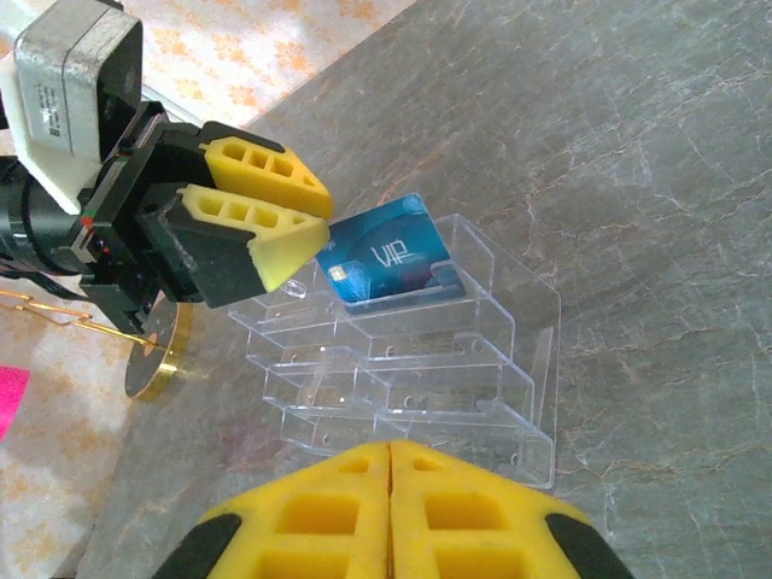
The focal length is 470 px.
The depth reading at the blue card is 234 mm.
